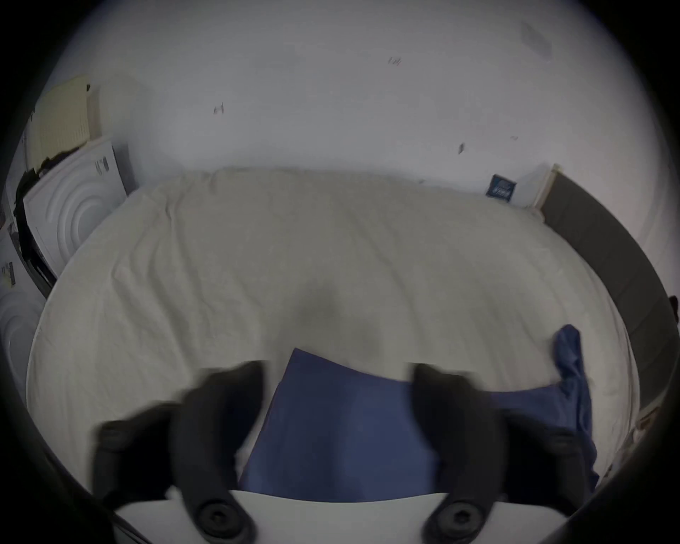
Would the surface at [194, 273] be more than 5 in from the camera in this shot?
Yes
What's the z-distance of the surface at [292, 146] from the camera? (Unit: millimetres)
~647 mm
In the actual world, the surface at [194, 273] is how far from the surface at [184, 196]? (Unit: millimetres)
~391 mm
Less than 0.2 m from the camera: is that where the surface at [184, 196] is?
No
